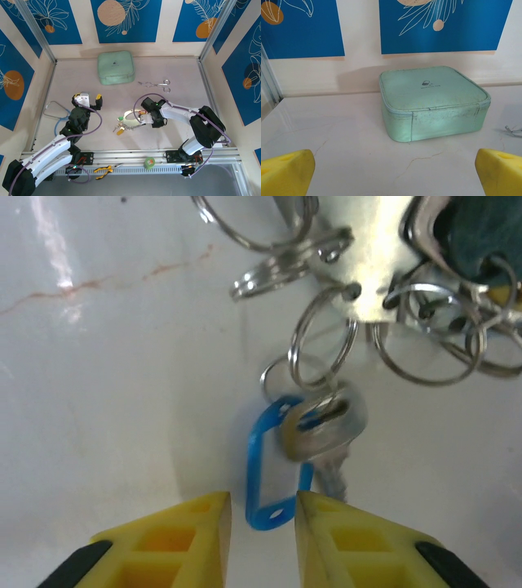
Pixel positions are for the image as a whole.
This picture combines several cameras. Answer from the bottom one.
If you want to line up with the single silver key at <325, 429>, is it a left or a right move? right
